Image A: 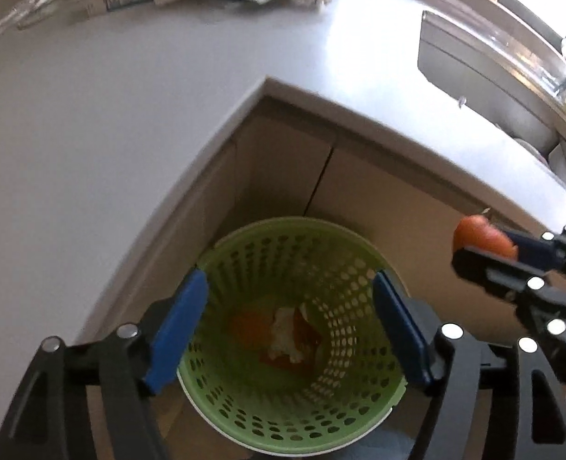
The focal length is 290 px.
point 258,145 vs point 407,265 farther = Point 407,265
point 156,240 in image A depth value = 17.8 cm
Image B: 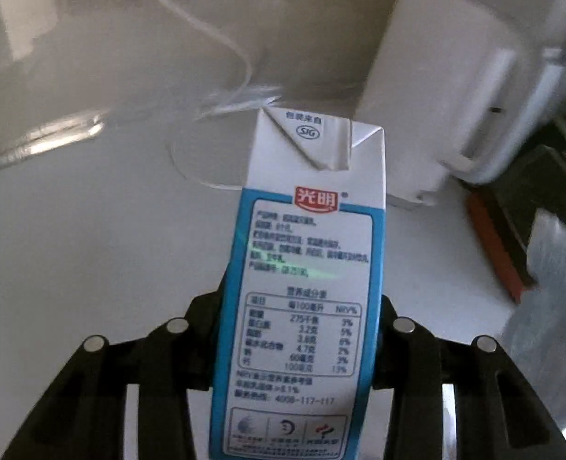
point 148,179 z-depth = 33.3 cm
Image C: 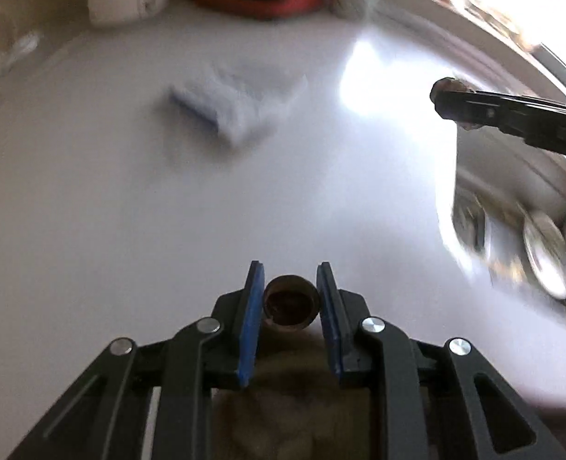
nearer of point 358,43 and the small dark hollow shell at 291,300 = The small dark hollow shell at 291,300
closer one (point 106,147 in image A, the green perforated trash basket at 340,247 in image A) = Point 106,147 in image A
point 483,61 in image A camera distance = 42.7 cm
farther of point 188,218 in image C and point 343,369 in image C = Point 188,218 in image C
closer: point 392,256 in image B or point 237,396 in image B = Point 237,396 in image B
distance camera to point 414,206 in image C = 22.3 cm
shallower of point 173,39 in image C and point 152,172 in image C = Point 152,172 in image C
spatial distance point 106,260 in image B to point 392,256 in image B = 32.6 cm
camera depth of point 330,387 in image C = 15.3 cm
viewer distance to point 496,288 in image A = 9.9 cm
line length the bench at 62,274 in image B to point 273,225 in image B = 30.6 cm
